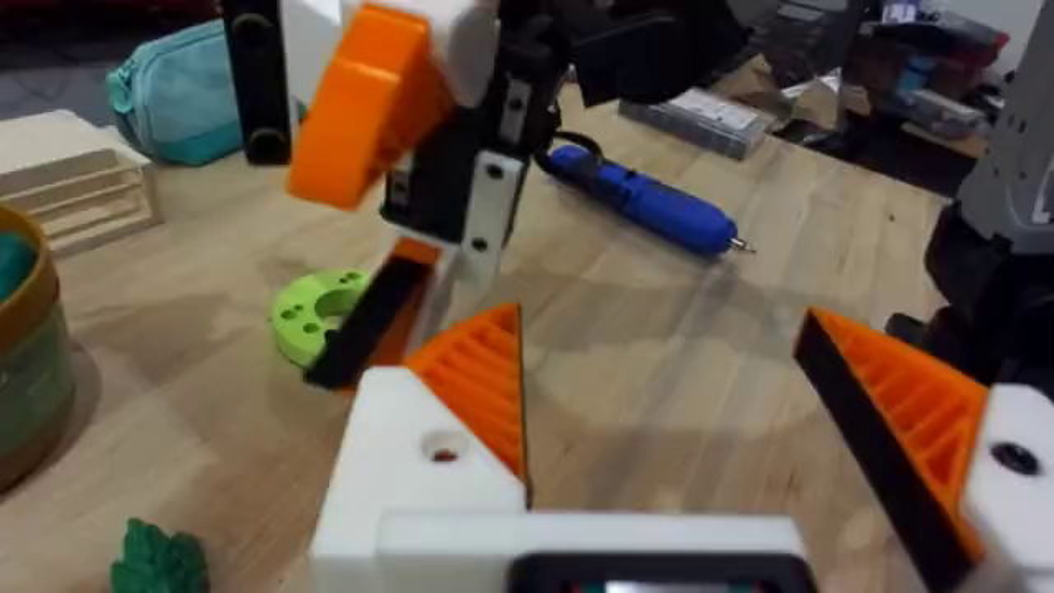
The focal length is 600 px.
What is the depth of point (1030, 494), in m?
0.104
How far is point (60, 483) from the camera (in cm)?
28.6
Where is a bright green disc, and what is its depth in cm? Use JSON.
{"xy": [317, 302], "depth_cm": 39.1}
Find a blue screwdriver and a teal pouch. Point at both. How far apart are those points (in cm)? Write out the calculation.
Blue screwdriver: at (667, 211), depth ≈ 55.5 cm
Teal pouch: at (170, 88), depth ≈ 50.2 cm
Gap in the image plane ≈ 44.0 cm
Depth gap = 55.5 - 50.2 = 5.3 cm
Straight-line distance = sqrt(gap in the image plane^2 + depth gap^2) = sqrt(44.0^2 + 5.3^2) = 44.3 cm
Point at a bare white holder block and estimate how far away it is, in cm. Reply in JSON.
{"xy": [74, 173], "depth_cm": 41.5}
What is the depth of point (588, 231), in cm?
56.7
